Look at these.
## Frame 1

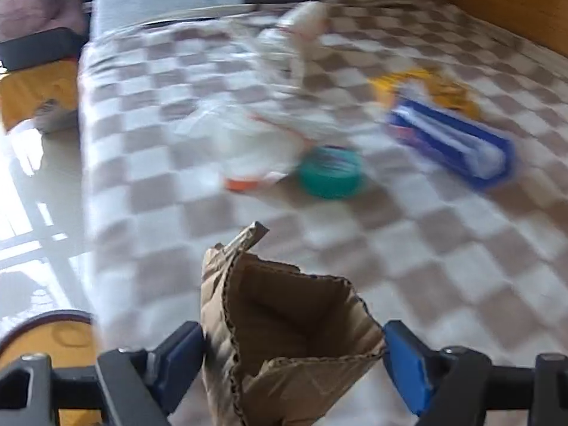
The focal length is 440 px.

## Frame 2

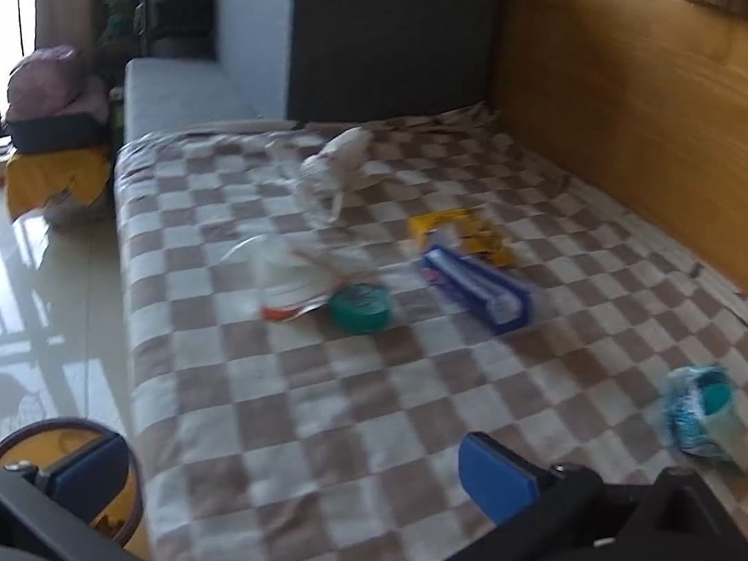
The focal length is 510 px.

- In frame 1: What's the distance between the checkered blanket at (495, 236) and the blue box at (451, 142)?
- 7.8 centimeters.
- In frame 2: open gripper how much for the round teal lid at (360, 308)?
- 5.3 centimeters.
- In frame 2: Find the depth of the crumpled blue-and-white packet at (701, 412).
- 27.2 centimeters.
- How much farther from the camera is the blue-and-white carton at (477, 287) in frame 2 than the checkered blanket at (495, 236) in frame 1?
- 10.3 centimeters.
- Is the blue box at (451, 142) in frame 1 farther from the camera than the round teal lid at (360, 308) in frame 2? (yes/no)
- No.
